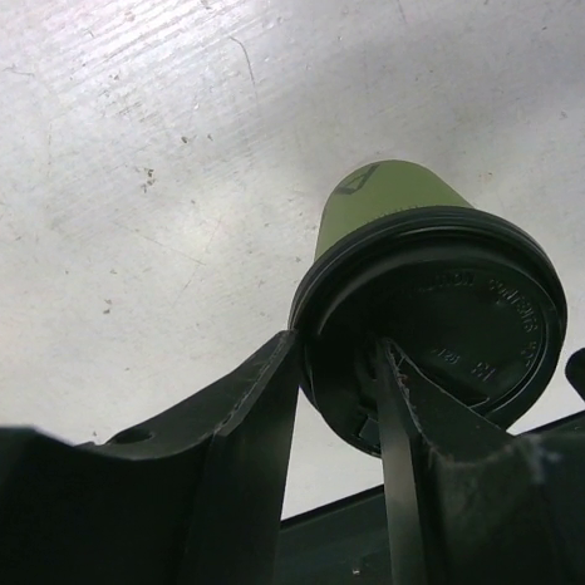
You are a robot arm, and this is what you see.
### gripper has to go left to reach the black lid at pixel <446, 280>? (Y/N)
N

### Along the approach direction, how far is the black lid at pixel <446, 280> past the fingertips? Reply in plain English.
The forward distance from the fingertips along the gripper's pointing direction to the black lid at pixel <446, 280> is 8 mm.

